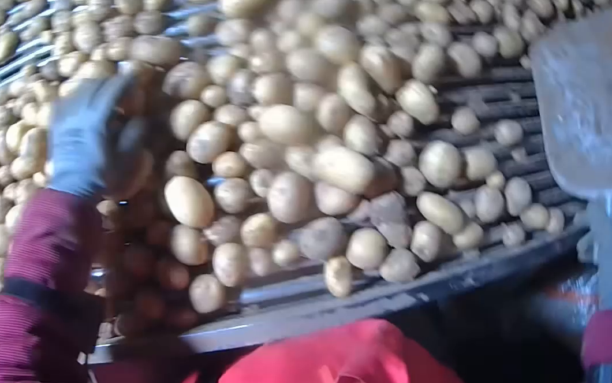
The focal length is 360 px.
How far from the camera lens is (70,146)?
0.316 m

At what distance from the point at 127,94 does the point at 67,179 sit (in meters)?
0.127

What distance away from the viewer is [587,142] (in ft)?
1.234

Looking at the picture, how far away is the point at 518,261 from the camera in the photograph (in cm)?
41.8

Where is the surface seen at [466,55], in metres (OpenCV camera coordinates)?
(0.242, -0.208, 0.471)

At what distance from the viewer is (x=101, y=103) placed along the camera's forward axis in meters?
0.338

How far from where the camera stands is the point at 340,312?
38.0 cm

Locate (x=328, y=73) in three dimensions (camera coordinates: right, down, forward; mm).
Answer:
(28, -147, 424)

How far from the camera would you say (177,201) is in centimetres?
38.3

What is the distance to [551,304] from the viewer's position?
901mm

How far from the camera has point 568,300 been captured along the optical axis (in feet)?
2.831

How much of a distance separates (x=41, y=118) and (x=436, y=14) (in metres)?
0.599

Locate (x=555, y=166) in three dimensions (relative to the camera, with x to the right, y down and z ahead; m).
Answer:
(0.346, -0.039, 0.405)

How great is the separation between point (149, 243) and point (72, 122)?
0.175 metres

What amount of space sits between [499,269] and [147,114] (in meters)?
0.483

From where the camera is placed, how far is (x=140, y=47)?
0.423m

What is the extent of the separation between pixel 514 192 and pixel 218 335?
1.429 ft
